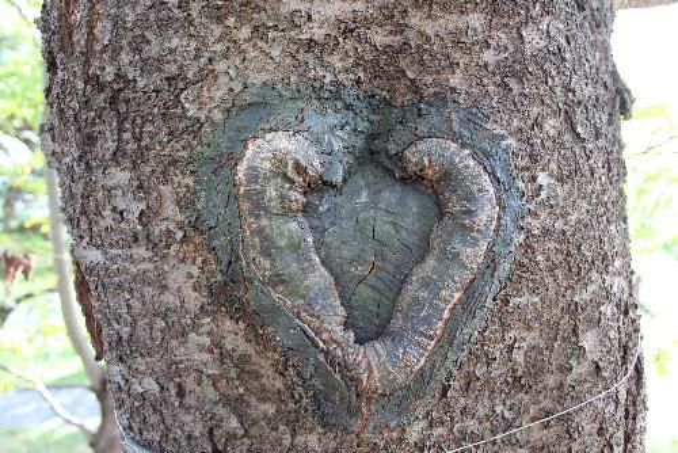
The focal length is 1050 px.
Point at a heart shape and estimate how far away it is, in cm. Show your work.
Location: (317, 289)
Endpoints: (239, 194), (459, 297)
Size in pixels = √((459 − 239)² + (297 − 194)²) = 243 px
True size ≈ 15.6 cm
Depth = focal length × true size ÷ size in pixels = 1050 × 15.6 ÷ 243 = 67.4 cm
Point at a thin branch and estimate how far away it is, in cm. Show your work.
Location: (67, 284)
Endpoints: (45, 167), (94, 389)
Size in pixels = √((94 − 45)² + (389 − 167)²) = 227 px
True size ≈ 37.6 cm
Depth = focal length × true size ÷ size in pixels = 1050 × 37.6 ÷ 227 = 173.9 cm
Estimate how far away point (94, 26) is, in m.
0.712
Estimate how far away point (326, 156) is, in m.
0.685
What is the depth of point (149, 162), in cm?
69.7
